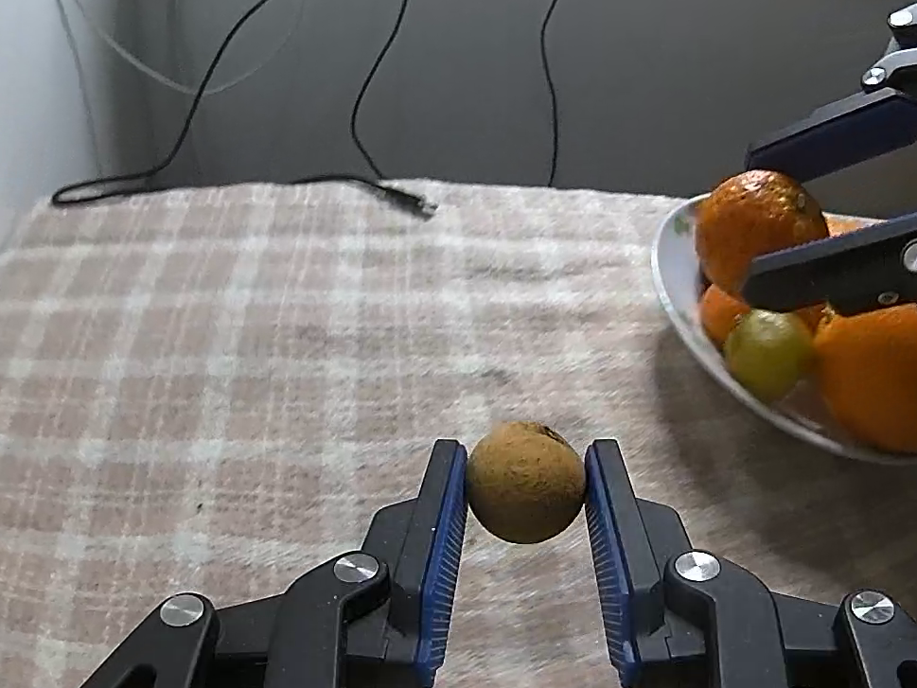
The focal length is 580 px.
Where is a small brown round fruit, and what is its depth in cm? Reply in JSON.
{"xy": [524, 483], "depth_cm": 10.7}
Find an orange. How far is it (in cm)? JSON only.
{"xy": [755, 214], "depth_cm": 14.4}
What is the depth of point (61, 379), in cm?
18.0
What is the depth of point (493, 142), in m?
0.60
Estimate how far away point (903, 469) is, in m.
0.22
